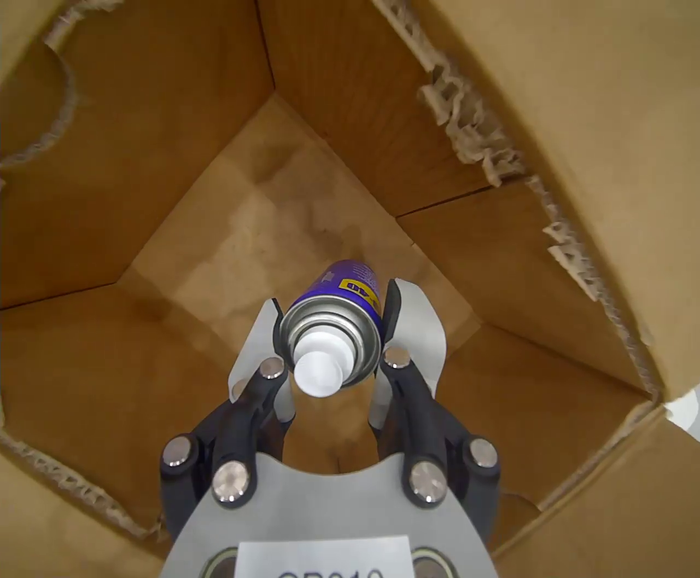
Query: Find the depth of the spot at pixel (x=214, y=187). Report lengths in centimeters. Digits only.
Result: 22.5
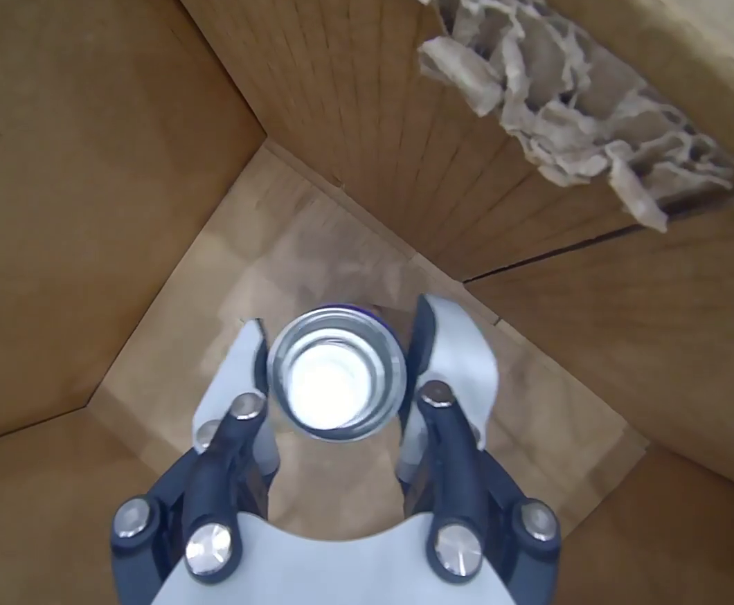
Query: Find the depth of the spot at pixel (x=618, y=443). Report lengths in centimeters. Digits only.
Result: 19.5
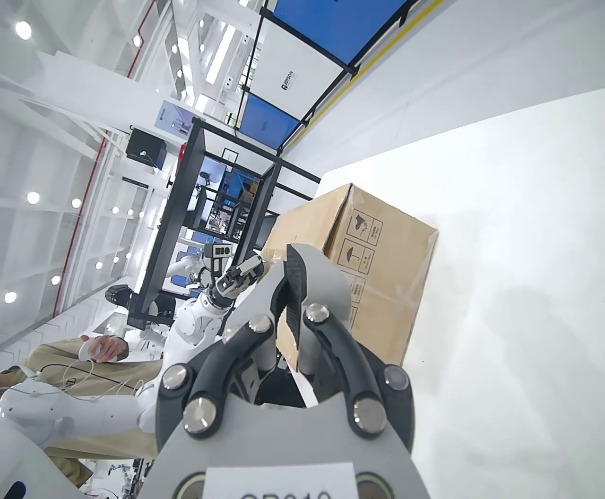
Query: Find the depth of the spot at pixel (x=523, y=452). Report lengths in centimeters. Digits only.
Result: 17.4
